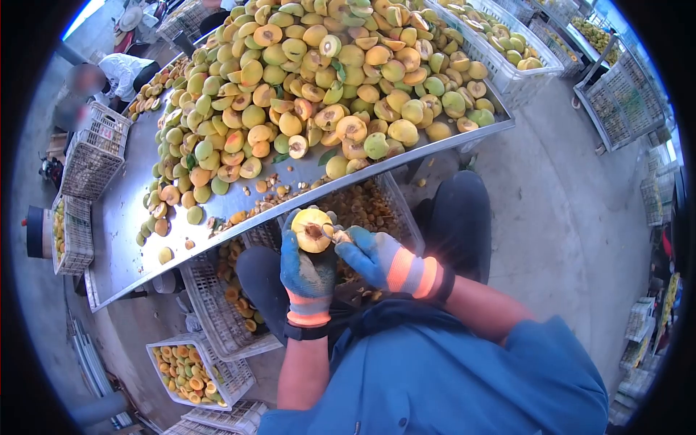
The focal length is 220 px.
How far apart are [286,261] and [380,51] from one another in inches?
20.33

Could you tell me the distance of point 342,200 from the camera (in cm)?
87.8

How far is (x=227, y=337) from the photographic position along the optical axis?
0.724m

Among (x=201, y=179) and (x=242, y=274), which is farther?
(x=201, y=179)

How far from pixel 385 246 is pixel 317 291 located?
12.6 cm

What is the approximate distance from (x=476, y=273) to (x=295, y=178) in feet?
1.523

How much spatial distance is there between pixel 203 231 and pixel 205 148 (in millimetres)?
235

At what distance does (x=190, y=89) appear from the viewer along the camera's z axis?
442mm

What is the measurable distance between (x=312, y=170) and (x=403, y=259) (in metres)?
0.325

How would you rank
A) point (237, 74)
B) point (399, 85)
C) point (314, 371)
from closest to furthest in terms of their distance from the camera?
point (314, 371), point (237, 74), point (399, 85)

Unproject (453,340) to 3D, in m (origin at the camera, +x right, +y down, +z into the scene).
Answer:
(0.158, 0.179, 0.281)

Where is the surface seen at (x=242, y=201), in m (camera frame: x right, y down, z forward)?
(-0.284, -0.058, 0.534)

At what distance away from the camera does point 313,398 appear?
0.957 feet

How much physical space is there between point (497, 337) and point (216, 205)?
72.8 centimetres

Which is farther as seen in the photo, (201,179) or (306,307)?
(201,179)

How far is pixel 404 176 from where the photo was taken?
3.170 feet

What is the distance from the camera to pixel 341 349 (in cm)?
42.5

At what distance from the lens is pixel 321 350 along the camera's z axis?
33.9 centimetres

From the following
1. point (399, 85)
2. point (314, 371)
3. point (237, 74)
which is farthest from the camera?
point (399, 85)

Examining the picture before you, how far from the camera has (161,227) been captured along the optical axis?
544 mm

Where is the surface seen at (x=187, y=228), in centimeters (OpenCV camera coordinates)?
(-50.7, 1.7, 55.5)

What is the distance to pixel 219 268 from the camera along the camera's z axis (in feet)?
2.912
